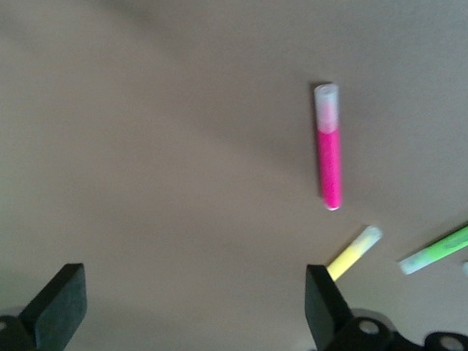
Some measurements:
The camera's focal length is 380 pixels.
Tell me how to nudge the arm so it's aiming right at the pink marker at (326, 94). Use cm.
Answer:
9 cm to the right, 9 cm up
